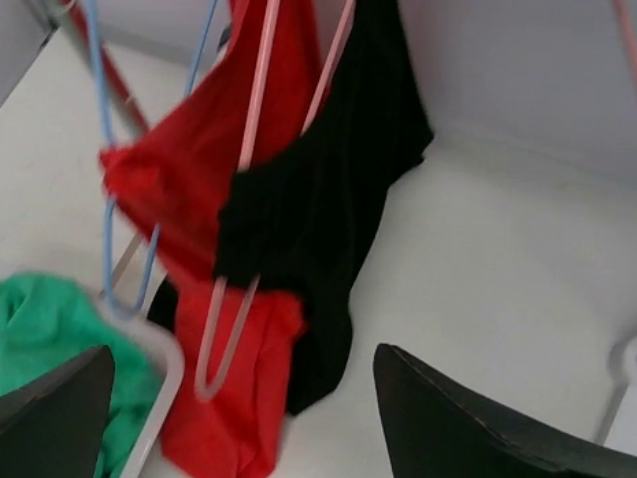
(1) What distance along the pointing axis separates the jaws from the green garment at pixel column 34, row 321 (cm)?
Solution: Around 19.9cm to go.
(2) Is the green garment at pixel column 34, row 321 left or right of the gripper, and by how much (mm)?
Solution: 183mm left, roughly.
